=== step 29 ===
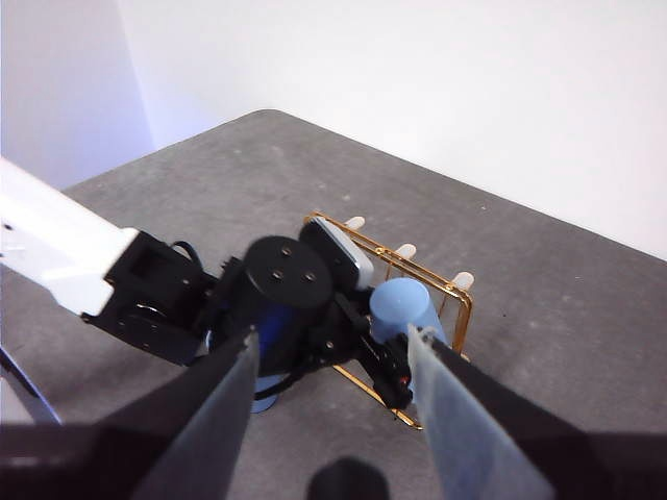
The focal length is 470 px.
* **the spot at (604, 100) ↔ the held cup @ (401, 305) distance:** 23 inches.
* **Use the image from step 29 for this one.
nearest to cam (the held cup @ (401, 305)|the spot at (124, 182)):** The held cup @ (401, 305).
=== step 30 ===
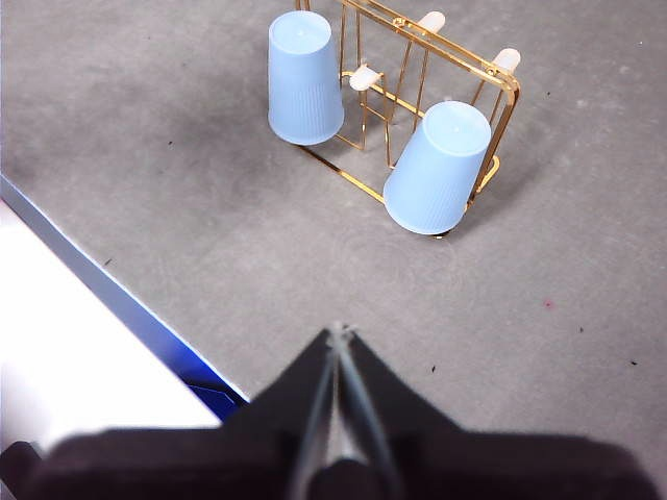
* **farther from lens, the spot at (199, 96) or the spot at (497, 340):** The spot at (199, 96).
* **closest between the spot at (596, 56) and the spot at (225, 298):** The spot at (225, 298).
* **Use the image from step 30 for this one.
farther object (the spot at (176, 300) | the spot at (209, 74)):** The spot at (209, 74).
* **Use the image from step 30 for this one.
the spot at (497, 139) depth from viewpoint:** 16 inches.
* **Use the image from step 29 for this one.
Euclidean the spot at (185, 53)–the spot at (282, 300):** 46 inches.
